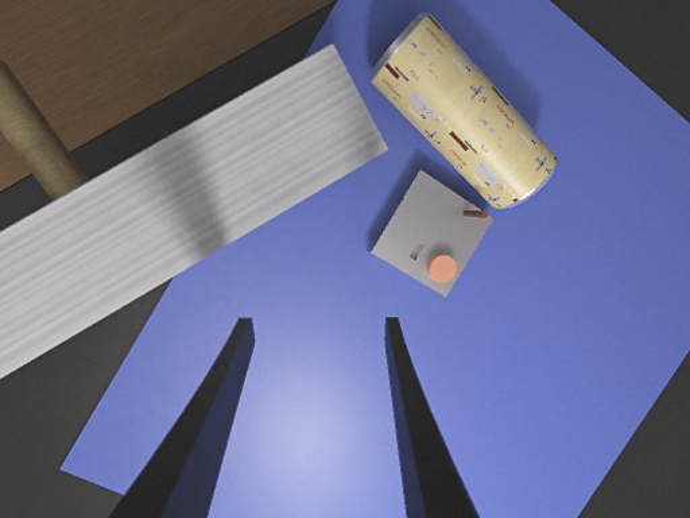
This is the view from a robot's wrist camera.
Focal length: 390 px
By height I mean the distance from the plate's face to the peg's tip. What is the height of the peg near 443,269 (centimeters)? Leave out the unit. 0.9
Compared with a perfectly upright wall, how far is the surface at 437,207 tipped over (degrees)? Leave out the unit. 90
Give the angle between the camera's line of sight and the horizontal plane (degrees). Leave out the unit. 78
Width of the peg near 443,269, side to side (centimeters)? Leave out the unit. 2.0
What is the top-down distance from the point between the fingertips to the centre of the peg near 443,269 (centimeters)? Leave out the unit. 10.1
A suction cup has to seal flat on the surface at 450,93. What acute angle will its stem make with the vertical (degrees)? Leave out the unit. 17
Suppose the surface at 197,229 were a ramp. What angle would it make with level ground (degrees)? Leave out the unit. 0
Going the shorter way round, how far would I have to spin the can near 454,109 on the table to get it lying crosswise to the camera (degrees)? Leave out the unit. 42
